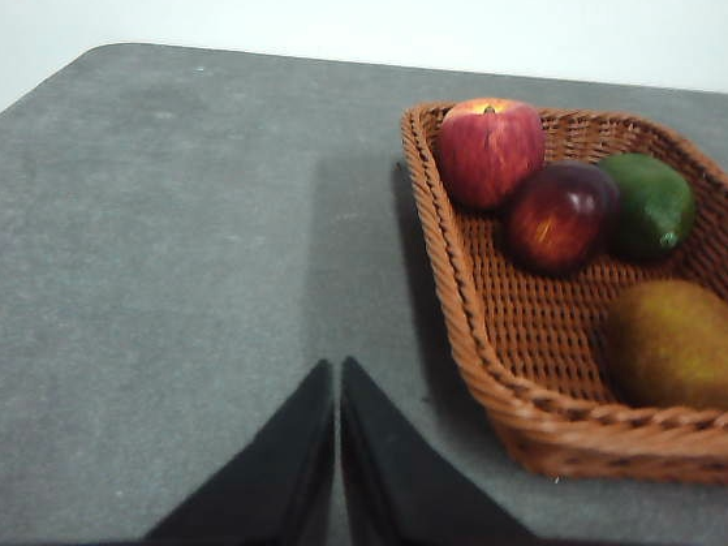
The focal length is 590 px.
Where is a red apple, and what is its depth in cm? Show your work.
Position in the image: (490, 150)
Opposite edges: (483, 97), (501, 204)
Apparent span = √((501 − 483)² + (204 − 97)²) = 109 px
Actual span ≈ 7.1 cm
Depth = focal length × actual span ÷ apparent span = 590 × 7.1 ÷ 109 = 38.4 cm
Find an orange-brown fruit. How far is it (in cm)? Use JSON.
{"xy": [677, 343], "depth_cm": 24.1}
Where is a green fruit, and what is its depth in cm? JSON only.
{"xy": [649, 203], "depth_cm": 33.9}
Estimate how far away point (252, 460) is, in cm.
8.4
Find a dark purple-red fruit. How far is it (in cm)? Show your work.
Position in the image: (560, 218)
Opposite edges: (517, 260), (605, 172)
Apparent span = √((605 − 517)² + (260 − 172)²) = 124 px
Actual span ≈ 6.8 cm
Depth = focal length × actual span ÷ apparent span = 590 × 6.8 ÷ 124 = 32.4 cm
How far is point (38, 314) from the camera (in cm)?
29.7
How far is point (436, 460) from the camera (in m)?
0.08
